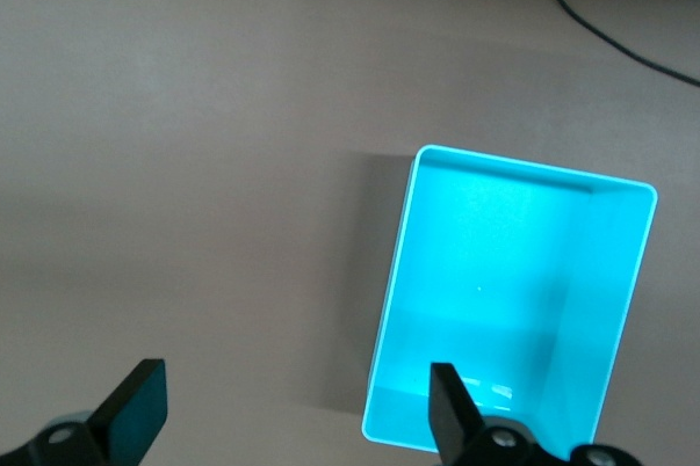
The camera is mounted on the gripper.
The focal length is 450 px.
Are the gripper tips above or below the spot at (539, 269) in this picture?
Below
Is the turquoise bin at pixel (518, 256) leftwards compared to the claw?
No
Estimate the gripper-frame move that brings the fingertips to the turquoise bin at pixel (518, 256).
Right: 23.8 cm, down: 4.3 cm, forward: 36.8 cm
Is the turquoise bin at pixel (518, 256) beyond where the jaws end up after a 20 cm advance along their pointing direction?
Yes
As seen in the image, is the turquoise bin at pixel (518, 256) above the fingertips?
Yes
